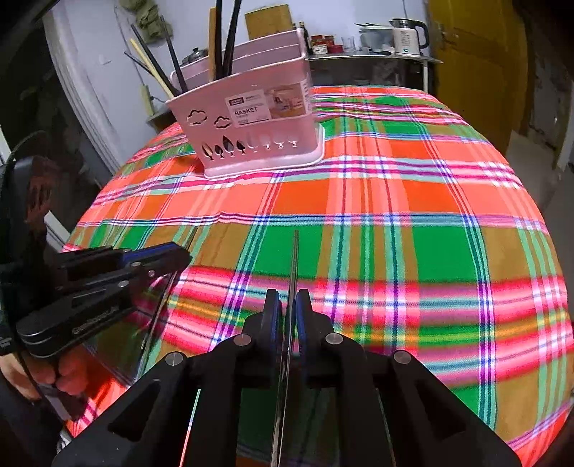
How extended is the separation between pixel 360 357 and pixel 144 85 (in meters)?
1.71

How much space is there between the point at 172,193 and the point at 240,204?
12.1 cm

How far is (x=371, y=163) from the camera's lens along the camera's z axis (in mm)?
192

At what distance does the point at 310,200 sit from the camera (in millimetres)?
180

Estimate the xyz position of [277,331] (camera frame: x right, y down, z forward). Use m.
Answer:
(-0.004, 0.039, 0.089)

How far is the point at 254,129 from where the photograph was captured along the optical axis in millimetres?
196

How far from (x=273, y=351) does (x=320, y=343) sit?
0.059 feet

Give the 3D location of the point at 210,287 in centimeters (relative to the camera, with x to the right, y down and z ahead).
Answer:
(-5.4, 3.3, 15.2)

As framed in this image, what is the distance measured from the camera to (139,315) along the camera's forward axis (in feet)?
0.49

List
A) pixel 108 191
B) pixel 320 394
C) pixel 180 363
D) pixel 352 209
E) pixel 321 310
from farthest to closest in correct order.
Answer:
pixel 108 191 > pixel 352 209 > pixel 321 310 > pixel 320 394 > pixel 180 363

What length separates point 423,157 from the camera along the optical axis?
0.18m

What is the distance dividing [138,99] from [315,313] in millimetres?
1625

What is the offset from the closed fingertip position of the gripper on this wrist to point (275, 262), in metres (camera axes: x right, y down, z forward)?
(-0.008, -0.022, 0.023)

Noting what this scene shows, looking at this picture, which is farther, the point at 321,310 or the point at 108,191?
the point at 108,191

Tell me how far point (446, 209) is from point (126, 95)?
5.299 ft

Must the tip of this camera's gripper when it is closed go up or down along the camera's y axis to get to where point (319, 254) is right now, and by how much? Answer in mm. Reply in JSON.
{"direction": "up", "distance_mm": 27}

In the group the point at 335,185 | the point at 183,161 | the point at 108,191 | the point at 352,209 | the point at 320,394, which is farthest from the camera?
the point at 108,191

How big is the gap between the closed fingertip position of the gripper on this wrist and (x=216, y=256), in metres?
0.07

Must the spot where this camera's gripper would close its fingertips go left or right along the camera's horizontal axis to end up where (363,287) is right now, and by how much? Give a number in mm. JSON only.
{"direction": "right", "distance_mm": 45}

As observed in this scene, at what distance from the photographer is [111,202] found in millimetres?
304

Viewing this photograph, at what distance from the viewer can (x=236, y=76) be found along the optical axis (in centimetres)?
14.7

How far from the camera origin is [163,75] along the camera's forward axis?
162 mm

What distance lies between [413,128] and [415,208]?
0.15 metres

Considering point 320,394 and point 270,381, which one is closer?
point 270,381

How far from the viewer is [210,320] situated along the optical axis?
13.5 cm

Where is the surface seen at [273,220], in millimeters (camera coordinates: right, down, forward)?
(-9, -16, 177)
